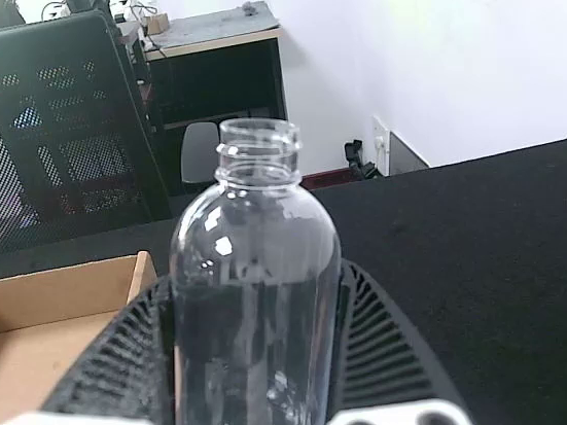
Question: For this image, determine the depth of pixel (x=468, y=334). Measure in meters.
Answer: 0.31 m.

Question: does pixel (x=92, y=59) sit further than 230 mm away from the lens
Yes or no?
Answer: Yes.

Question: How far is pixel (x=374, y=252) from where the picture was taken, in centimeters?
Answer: 39 cm.

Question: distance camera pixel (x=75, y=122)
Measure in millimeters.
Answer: 606 mm.

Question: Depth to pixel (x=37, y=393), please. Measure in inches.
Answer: 13 in.

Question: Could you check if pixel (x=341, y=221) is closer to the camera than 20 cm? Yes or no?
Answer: No.

